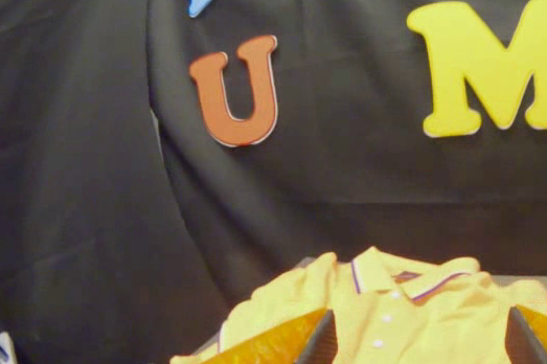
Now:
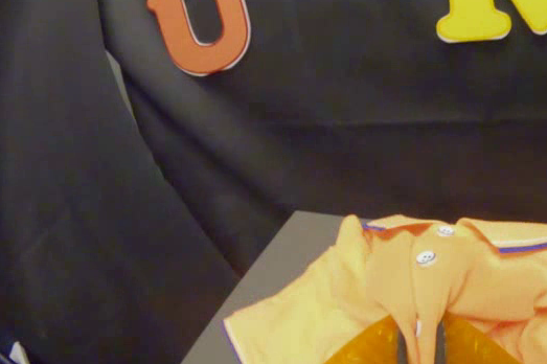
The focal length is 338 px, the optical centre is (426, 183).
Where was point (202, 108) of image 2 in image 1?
[227, 173]
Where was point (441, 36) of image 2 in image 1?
[427, 131]
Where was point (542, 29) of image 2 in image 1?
[505, 125]
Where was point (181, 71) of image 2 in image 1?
[213, 139]
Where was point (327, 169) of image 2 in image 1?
[330, 238]
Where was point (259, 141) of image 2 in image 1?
[274, 208]
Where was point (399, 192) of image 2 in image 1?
hidden
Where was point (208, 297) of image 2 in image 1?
[207, 339]
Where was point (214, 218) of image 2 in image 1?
[224, 271]
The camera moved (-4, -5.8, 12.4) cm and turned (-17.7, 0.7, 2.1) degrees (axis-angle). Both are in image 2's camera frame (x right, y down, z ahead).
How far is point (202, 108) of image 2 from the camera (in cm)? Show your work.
Same point in image 1: (227, 173)
Lens distortion: too large to triangulate
Estimated depth: about 65.2 cm
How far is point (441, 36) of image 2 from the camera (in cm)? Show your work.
Same point in image 1: (427, 131)
Lens distortion: too large to triangulate
Estimated depth: about 49.8 cm
